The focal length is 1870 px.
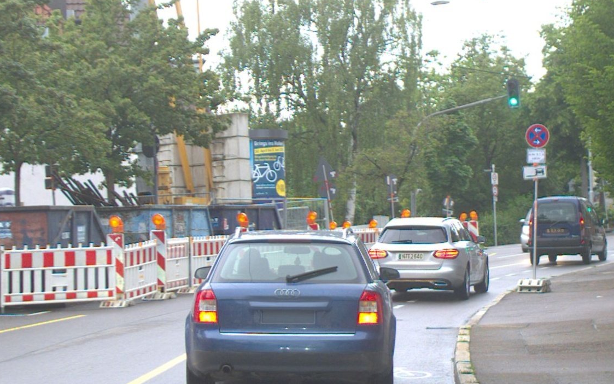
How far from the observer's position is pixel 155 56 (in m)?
44.8

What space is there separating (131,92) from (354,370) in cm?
2932

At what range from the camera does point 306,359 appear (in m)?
14.3

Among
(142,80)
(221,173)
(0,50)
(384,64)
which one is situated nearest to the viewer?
(0,50)

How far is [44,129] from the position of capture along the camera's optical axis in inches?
1556

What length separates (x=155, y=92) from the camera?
4332cm

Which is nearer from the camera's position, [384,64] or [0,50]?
[0,50]

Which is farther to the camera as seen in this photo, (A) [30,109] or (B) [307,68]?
(B) [307,68]

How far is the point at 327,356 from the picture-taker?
14.3 m

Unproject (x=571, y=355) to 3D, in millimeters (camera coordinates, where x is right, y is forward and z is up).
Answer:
(2746, 19577, -1690)

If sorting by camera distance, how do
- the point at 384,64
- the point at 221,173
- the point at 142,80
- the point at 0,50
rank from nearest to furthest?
the point at 0,50 < the point at 142,80 < the point at 221,173 < the point at 384,64

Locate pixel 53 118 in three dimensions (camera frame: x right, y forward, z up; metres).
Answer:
(-5.15, 37.91, 1.47)

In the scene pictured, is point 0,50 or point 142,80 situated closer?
point 0,50

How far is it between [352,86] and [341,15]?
12.2 ft

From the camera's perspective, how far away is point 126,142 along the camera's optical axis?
4451cm

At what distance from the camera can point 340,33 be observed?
7393cm

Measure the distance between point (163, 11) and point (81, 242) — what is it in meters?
13.9

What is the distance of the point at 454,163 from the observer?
2852 inches

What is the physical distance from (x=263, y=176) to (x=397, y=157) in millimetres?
15182

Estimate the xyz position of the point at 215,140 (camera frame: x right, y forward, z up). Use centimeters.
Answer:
(-222, 4559, 124)

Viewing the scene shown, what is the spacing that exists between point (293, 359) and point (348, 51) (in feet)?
201

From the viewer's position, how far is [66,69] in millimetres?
39573

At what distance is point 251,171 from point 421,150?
16.1 meters
